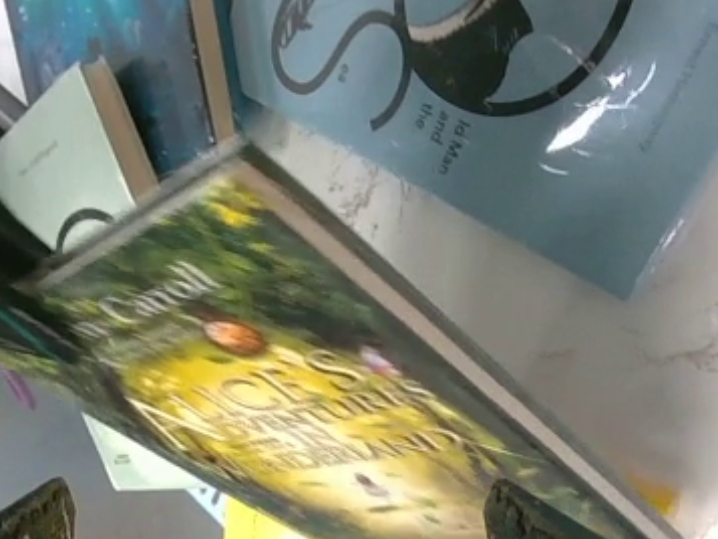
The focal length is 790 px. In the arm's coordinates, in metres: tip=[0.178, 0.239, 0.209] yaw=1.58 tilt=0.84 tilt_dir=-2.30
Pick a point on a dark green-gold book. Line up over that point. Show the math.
Dark green-gold book: at (264, 354)
Where the gripper would land: (463, 391)
Error right in the image: about -0.049 m
Error up in the image: about 0.006 m
Image right, in the arm's axes = (cos(yaw), sin(yaw)) = (cos(1.58), sin(1.58)) = (-0.009, 1.000)
Image up, in the arm's axes = (-sin(yaw), cos(yaw)) = (-1.000, -0.009)
Move = error right * image right + error up * image up = -0.049 * (-0.009, 1.000) + 0.006 * (-1.000, -0.009) = (-0.006, -0.049) m
Goal = tip + move = (0.178, 0.239) + (-0.006, -0.049) = (0.172, 0.190) m
Length of the move = sqrt((-0.006)^2 + (-0.049)^2) = 0.049 m
Lined up before the move (within 0.02 m)? 0.049 >= 0.02, so no
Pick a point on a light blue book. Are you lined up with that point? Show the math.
Light blue book: at (556, 65)
Where the gripper would land: (463, 391)
Error right in the image: about -0.027 m (measured in the arm's xy plane; from this camera angle, the point appears right of the landing spot)
Error up in the image: about 0.084 m
Image right, in the arm's axes = (cos(yaw), sin(yaw)) = (cos(1.58), sin(1.58)) = (-0.009, 1.000)
Image up, in the arm's axes = (-sin(yaw), cos(yaw)) = (-1.000, -0.009)
Move = error right * image right + error up * image up = -0.027 * (-0.009, 1.000) + 0.084 * (-1.000, -0.009) = (-0.084, -0.028) m
Goal = tip + move = (0.178, 0.239) + (-0.084, -0.028) = (0.094, 0.211) m
Length of the move = sqrt((-0.084)^2 + (-0.028)^2) = 0.089 m
Lined up (within 0.02 m)? 0.089 >= 0.02, so no
